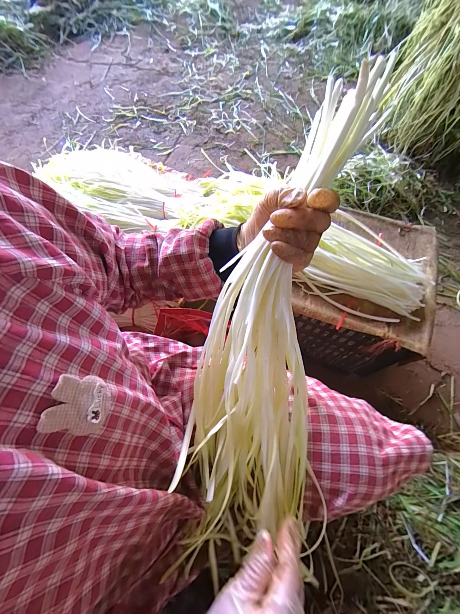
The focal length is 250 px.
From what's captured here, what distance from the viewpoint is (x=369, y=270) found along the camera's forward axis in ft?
1.731

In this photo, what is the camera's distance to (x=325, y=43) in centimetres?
161.5

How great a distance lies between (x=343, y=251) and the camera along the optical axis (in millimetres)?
541

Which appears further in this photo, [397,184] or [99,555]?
[397,184]

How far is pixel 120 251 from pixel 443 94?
4.235 ft

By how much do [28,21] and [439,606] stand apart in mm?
2747

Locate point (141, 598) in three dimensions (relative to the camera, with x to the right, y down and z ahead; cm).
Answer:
(-11.5, 37.7, 33.0)

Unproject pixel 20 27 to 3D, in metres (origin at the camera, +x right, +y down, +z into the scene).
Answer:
(-1.166, -1.552, 1.416)

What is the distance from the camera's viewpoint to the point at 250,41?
1.678 metres

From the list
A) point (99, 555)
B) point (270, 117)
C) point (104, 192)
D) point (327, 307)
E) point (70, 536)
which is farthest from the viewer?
point (270, 117)

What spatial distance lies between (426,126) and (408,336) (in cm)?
103.1

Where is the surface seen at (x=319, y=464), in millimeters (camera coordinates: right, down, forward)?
(101, 178, 288)

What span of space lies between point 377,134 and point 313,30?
43.09 inches

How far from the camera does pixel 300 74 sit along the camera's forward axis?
1572 mm

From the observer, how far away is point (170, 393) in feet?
1.290

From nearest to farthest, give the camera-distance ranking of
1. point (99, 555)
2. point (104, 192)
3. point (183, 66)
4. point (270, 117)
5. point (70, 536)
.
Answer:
point (70, 536) < point (99, 555) < point (104, 192) < point (270, 117) < point (183, 66)

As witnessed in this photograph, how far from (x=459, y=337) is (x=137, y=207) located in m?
1.114

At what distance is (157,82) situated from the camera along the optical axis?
54.78 inches

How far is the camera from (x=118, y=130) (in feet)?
3.969

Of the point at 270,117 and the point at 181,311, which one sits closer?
the point at 181,311

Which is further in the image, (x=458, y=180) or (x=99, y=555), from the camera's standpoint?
(x=458, y=180)

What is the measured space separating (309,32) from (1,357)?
2471mm

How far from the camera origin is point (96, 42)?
5.112ft
